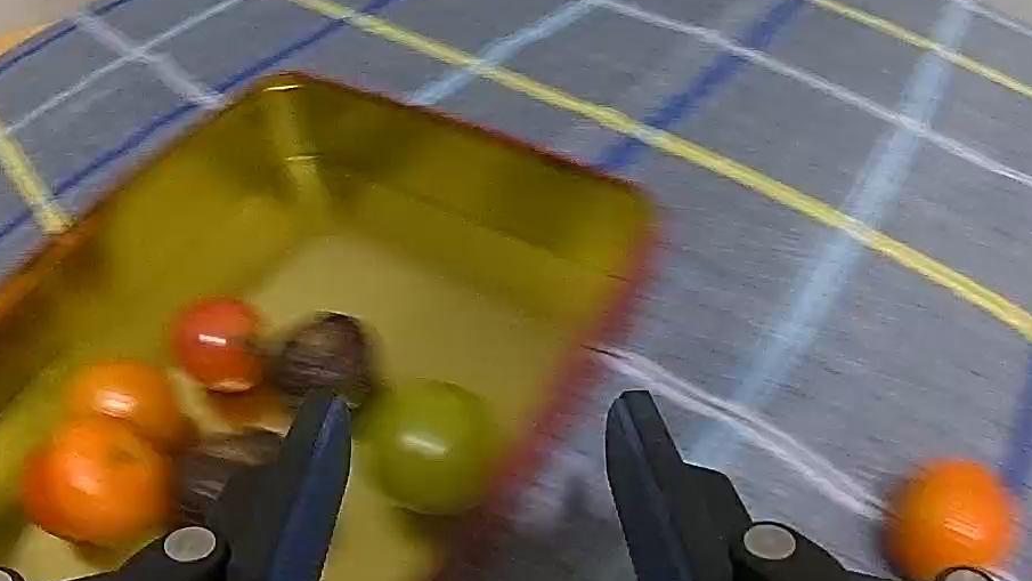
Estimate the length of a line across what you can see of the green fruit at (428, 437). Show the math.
True span ≈ 3.6 cm
Edges: (428, 380), (428, 513)
Apparent span = 513 - 380 = 133 px
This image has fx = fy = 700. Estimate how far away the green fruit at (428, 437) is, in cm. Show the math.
Depth = focal length × true span / apparent span = 700 × 3.6 / 133 = 18.9 cm
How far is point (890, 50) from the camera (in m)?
0.365
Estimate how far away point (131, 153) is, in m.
0.337
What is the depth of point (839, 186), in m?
0.282
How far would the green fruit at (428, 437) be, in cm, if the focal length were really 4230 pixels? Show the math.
Depth = focal length × true span / apparent span = 4230 × 3.6 / 133 = 114.5 cm
